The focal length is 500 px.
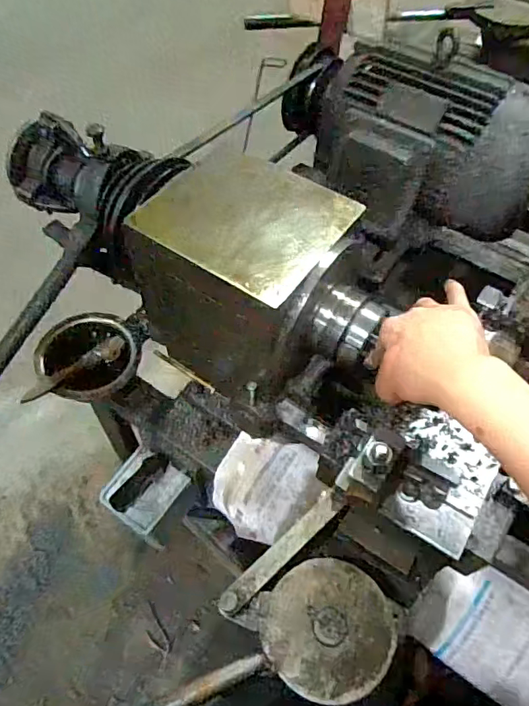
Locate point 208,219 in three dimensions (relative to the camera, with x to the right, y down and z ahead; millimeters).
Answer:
(-51, -123, 466)

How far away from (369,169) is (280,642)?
52.4cm

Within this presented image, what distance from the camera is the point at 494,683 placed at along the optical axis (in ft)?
1.739

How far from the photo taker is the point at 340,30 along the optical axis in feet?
2.907

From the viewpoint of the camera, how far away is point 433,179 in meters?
0.654

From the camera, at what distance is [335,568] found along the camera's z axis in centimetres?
41.8

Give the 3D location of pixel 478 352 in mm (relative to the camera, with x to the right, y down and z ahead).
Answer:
(159, -1, 374)

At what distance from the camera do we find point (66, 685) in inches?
44.12

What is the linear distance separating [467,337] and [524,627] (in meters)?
0.346

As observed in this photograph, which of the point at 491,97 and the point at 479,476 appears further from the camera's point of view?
the point at 491,97

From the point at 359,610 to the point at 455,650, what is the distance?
22.2cm

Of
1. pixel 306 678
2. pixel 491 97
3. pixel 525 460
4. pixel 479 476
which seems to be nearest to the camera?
pixel 525 460

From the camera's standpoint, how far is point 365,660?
0.383m

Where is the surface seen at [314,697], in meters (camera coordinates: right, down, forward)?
(0.037, 0.254, 0.373)

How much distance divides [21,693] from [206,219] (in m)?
1.181

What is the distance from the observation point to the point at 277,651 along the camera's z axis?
0.388 meters

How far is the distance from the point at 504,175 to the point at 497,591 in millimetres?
485

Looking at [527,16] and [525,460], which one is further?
[527,16]

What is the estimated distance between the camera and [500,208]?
0.651 meters

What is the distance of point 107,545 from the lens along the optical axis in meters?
1.261

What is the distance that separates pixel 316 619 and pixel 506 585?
0.818 feet

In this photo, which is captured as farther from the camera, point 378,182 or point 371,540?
point 378,182

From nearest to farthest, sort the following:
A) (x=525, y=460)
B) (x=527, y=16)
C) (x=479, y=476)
(x=525, y=460), (x=479, y=476), (x=527, y=16)
